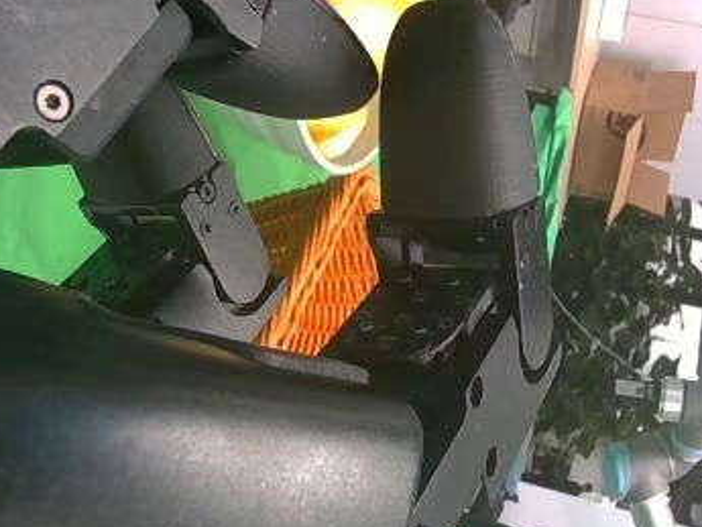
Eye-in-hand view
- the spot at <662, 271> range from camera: 156.7 inches
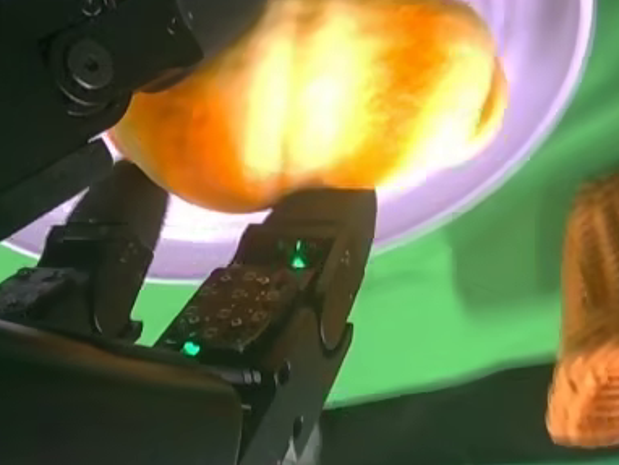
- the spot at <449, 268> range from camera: 13.6 inches
